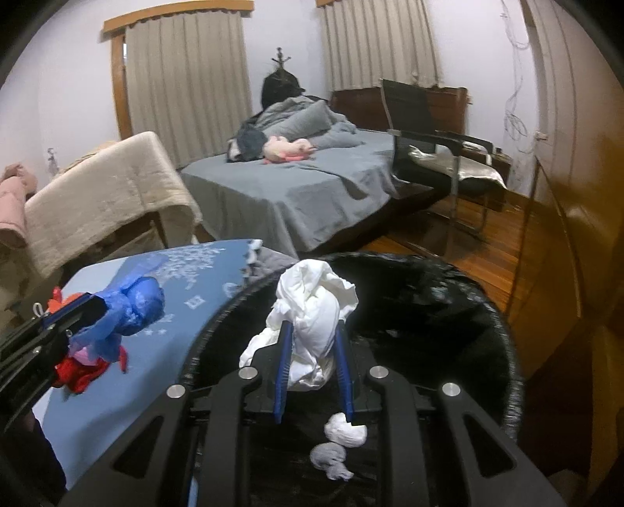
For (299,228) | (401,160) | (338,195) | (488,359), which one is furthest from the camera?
(401,160)

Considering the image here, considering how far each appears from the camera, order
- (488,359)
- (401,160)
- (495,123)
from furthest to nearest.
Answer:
1. (495,123)
2. (401,160)
3. (488,359)

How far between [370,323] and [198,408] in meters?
0.313

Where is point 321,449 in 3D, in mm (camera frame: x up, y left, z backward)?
(-242, -12, -249)

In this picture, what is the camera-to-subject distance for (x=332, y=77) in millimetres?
2392

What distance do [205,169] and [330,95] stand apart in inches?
83.30

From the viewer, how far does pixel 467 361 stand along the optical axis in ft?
0.666

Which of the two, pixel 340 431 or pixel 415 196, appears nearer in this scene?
pixel 340 431

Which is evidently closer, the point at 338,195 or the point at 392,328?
the point at 392,328

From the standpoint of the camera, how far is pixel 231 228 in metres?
1.289

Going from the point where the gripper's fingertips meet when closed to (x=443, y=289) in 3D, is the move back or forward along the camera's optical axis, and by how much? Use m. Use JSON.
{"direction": "forward", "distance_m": 0.119}

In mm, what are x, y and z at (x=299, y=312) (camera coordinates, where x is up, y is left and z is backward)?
(-22, 6, -111)

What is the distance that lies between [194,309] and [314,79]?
11.686ft

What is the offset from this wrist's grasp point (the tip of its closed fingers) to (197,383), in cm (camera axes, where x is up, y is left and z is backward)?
(-7.8, 11.3, -6.4)

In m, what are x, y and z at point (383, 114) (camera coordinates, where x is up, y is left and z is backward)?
(1.712, -0.805, -2.222)

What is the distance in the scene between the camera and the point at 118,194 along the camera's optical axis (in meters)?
0.555

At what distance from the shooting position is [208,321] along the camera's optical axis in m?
0.261

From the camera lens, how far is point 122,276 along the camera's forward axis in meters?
0.392

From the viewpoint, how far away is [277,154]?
1.171 m

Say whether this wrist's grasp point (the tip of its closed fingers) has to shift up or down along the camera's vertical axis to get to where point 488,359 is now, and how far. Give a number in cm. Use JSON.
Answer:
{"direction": "down", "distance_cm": 5.6}

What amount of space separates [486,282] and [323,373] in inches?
47.61

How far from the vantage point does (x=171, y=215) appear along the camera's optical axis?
682 millimetres

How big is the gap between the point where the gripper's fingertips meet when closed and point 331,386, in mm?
232

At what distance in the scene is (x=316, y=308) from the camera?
4.41 inches

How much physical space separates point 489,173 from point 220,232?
1.593m

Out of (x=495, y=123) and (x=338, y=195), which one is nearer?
(x=338, y=195)

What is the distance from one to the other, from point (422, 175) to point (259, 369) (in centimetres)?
121.1
